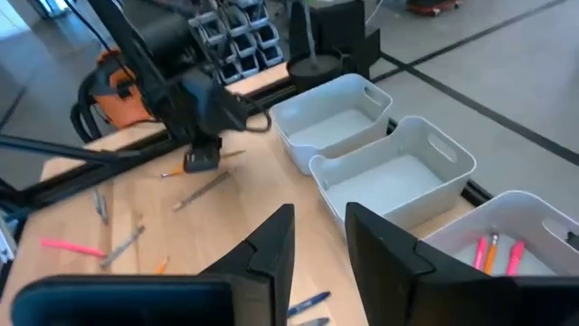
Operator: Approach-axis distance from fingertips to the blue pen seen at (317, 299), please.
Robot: Approximately 194 millimetres
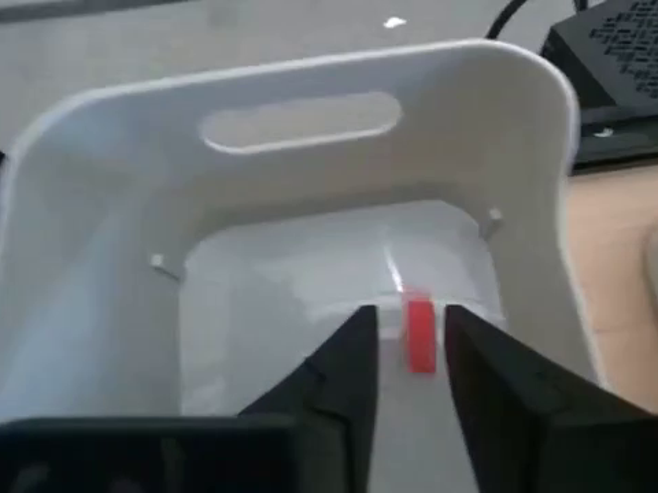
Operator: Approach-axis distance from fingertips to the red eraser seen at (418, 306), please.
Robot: Approximately 44 millimetres
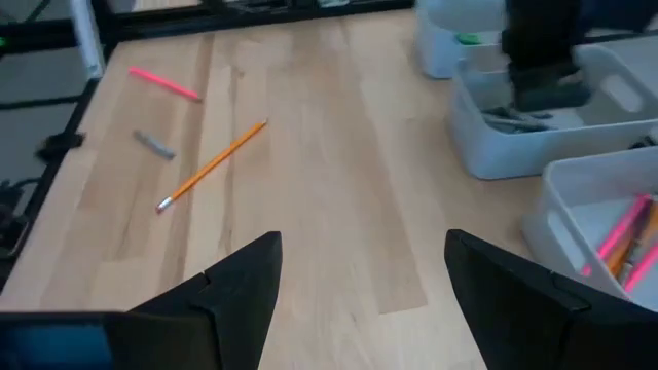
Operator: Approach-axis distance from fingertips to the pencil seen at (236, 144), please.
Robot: Approximately 335 millimetres
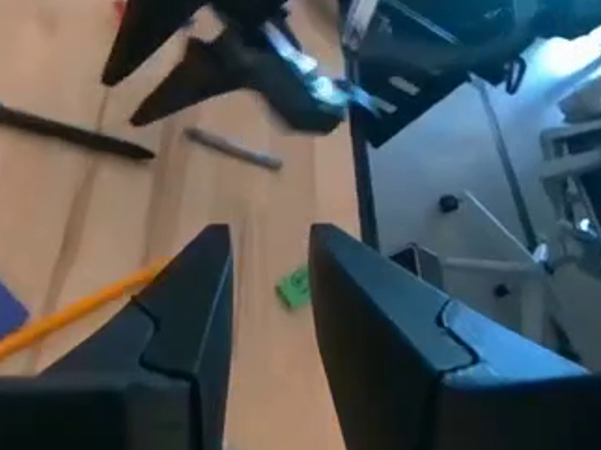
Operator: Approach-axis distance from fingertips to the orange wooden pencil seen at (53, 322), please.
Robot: Approximately 165 millimetres
